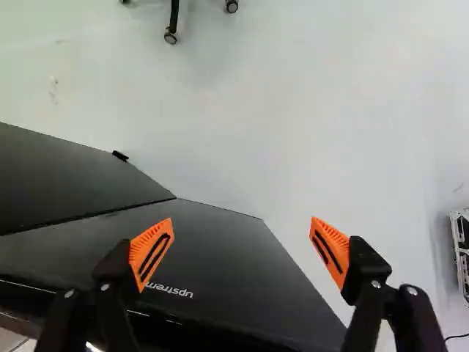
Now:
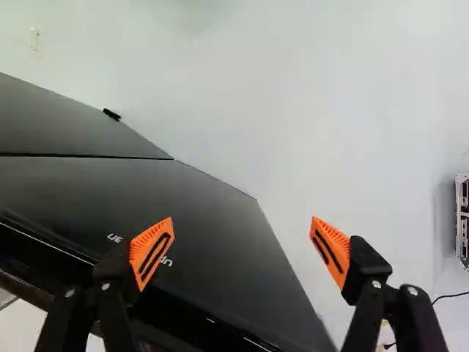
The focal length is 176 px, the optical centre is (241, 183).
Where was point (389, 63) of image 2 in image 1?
[375, 110]
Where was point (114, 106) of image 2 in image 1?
[122, 148]
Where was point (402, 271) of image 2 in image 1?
hidden
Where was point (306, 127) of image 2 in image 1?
[302, 167]
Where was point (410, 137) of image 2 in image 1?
[401, 176]
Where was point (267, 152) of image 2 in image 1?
[266, 190]
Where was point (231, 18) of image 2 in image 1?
[232, 74]
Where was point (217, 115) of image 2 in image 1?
[218, 156]
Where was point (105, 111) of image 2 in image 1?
[114, 153]
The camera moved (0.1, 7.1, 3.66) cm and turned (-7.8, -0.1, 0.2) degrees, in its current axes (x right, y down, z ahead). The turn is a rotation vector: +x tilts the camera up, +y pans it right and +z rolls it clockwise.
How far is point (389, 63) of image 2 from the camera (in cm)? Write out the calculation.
In image 1: (375, 110)
Lens distortion: too large to triangulate
Depth ≈ 86.5 cm
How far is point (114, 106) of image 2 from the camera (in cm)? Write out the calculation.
In image 1: (122, 148)
Lens distortion: small
Without the rotation = (122, 148) rotated by (7.8, 0.1, -0.2) degrees = (118, 123)
Shift in y = 123 - 106 = 17 px
Pixels from centre = 123 - 183 = -60 px
Depth = (focal length × move down - pixels from centre × move ahead) / shift = (176 × 7.1 - (-60) × 3.66) / 17 = (1249.6 - (-219.6)) / 17 = 1469.2 / 17 = 86.4 cm
